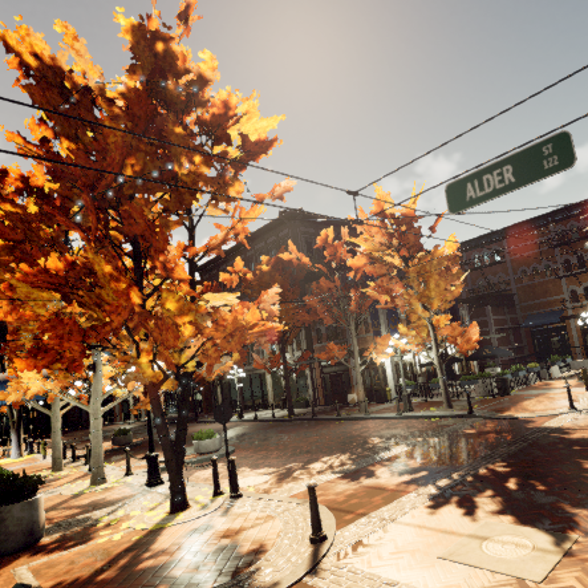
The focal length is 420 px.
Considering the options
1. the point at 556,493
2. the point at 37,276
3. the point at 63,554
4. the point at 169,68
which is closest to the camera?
the point at 556,493

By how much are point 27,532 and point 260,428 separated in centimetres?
1566

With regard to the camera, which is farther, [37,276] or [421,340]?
[421,340]

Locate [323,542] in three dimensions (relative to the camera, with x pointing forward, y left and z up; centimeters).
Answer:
(632, -47, -379)

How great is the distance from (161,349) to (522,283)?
3411cm

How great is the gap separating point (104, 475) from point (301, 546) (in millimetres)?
9622

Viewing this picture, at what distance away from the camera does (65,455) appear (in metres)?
21.7

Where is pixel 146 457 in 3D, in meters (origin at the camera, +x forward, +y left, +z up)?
(12.26, 4.02, -4.58)

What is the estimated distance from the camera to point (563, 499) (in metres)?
6.31

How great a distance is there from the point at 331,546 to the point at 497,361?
2900 cm

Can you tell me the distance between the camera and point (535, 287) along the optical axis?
3344 cm

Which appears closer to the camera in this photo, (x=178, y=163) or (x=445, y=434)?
(x=178, y=163)

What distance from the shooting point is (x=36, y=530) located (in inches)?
334

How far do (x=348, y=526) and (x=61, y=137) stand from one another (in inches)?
384

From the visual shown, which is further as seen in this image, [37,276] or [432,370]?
[432,370]

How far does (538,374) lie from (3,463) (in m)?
29.8

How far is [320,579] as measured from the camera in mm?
5277

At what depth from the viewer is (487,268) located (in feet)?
121

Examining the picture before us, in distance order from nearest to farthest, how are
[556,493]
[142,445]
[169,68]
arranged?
[556,493]
[169,68]
[142,445]

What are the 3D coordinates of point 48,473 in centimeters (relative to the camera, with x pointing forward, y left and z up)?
(1789, 958, -715)

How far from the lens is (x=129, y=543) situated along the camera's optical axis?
302 inches

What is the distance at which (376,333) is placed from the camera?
24.6 meters

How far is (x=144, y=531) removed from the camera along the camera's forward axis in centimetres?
820
